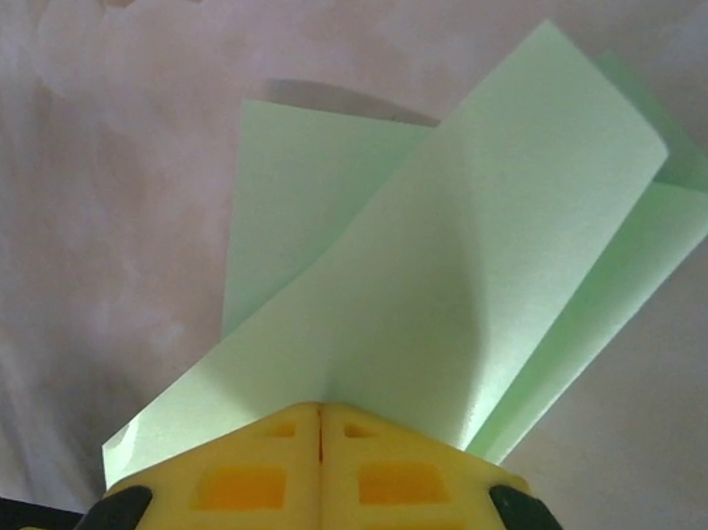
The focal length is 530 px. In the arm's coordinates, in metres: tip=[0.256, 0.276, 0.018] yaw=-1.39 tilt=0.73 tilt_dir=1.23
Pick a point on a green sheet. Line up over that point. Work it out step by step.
Green sheet: at (428, 279)
Where the gripper would land: (346, 414)
Offset right in the image ≈ 0.021 m
Offset up in the image ≈ 0.031 m
Image right, in the arm's axes = (cos(yaw), sin(yaw)) = (cos(-1.39), sin(-1.39)) = (0.180, -0.984)
Image up, in the arm's axes = (-sin(yaw), cos(yaw)) = (0.984, 0.180)
Move = offset right × image right + offset up × image up = 0.021 × (0.180, -0.984) + 0.031 × (0.984, 0.180) = (0.034, -0.015) m
Goal = tip + move = (0.256, 0.276) + (0.034, -0.015) = (0.290, 0.261) m
Distance to move = √(0.034² + (-0.015)²) = 0.037 m
Already lined up (within 0.02 m)? 0.037 ≥ 0.02, so no
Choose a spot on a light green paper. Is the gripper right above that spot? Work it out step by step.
Light green paper: at (419, 316)
Where the gripper would land: (346, 414)
Offset right in the image ≈ 0.019 m
Offset up in the image ≈ 0.025 m
Image right, in the arm's axes = (cos(yaw), sin(yaw)) = (cos(-1.39), sin(-1.39)) = (0.180, -0.984)
Image up, in the arm's axes = (-sin(yaw), cos(yaw)) = (0.984, 0.180)
Move = offset right × image right + offset up × image up = 0.019 × (0.180, -0.984) + 0.025 × (0.984, 0.180) = (0.028, -0.014) m
Goal = tip + move = (0.256, 0.276) + (0.028, -0.014) = (0.284, 0.262) m
Distance to move = √(0.028² + (-0.014)²) = 0.031 m
Lined up (within 0.02 m)? 0.031 ≥ 0.02, so no
